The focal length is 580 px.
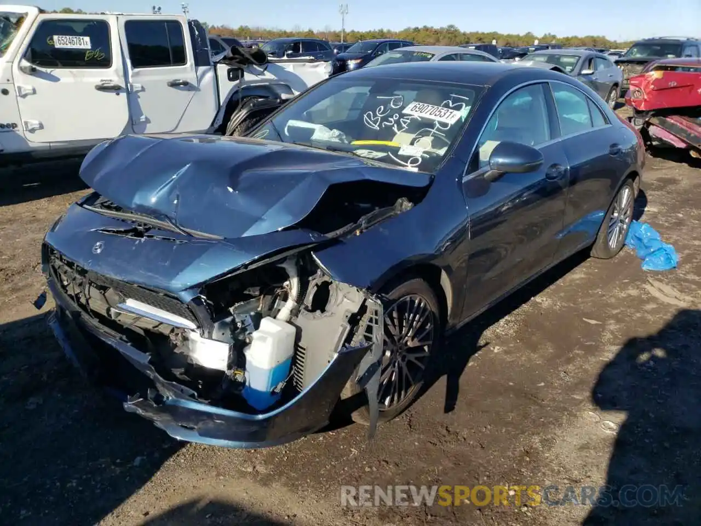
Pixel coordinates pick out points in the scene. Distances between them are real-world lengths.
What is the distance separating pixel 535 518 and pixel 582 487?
350 millimetres

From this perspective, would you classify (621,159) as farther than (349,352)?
Yes

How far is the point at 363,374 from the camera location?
8.49 feet

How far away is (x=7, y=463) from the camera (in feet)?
9.11

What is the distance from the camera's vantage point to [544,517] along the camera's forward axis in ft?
8.57

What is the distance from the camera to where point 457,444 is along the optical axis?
3.03m

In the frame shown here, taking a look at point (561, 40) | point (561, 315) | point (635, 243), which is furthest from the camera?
point (561, 40)

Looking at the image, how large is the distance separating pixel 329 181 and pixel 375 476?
4.71 ft

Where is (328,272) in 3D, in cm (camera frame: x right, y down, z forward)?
(-10, 4, 255)

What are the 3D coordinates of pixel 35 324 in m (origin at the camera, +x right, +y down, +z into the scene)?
(-2.18, 0.42, 3.99)

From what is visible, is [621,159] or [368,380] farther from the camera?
[621,159]

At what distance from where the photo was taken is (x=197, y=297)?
246 centimetres

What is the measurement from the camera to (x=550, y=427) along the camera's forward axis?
3.20 meters

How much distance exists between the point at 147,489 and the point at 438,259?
1.80 meters

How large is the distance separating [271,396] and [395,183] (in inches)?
47.1

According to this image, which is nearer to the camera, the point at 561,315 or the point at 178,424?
the point at 178,424

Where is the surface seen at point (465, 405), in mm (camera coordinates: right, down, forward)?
(669, 829, 3361)

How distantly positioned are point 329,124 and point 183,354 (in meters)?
1.91

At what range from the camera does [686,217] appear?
285 inches

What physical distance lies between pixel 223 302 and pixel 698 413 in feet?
9.10

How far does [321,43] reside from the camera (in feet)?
66.4

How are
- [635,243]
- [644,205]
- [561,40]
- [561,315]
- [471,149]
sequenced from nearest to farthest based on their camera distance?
[471,149]
[561,315]
[635,243]
[644,205]
[561,40]

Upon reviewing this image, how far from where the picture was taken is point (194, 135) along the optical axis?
3471 millimetres
